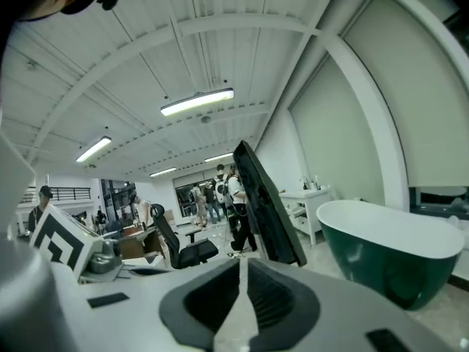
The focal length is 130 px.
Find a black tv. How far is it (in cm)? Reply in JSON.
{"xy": [266, 203], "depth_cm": 21.0}
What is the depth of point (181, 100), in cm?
152.3
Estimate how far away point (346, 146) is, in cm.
136.9
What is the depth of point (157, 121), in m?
2.150
